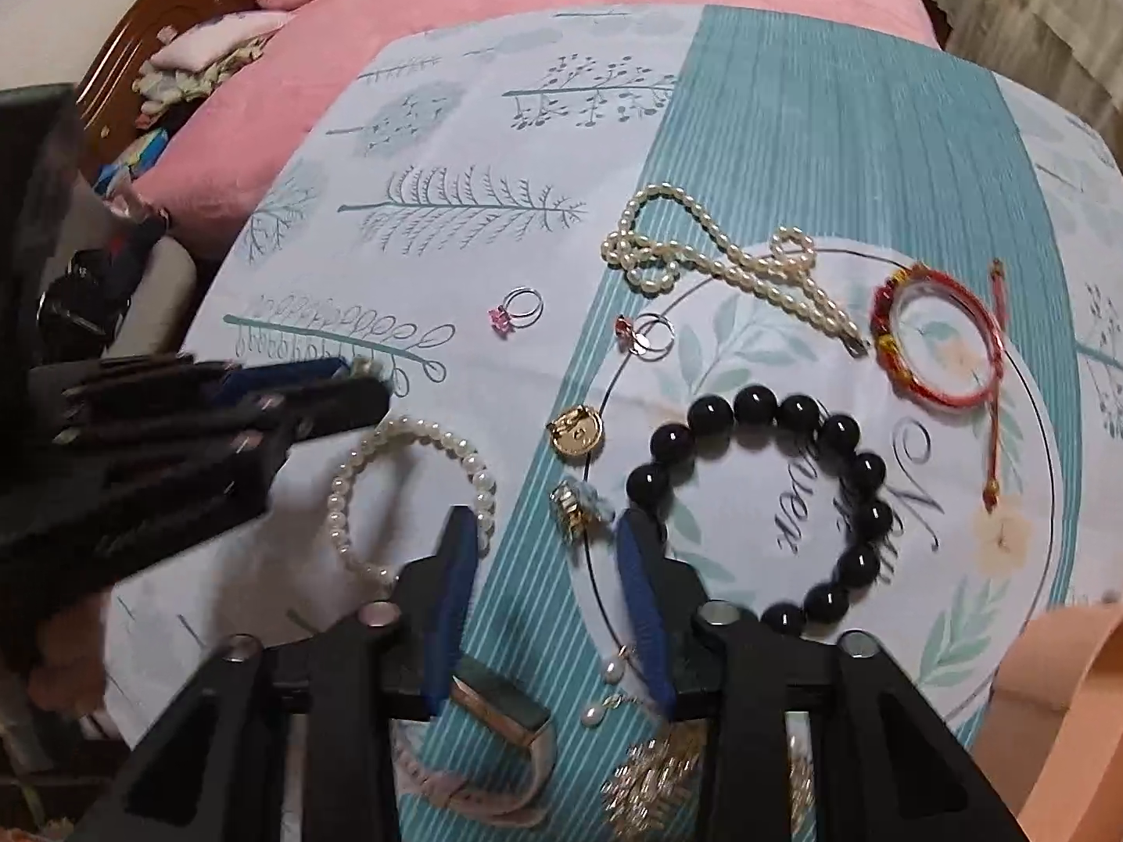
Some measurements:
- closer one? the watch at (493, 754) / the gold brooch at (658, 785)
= gold brooch
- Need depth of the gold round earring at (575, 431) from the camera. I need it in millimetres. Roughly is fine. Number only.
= 169
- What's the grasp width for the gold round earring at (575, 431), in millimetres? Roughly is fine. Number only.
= 20
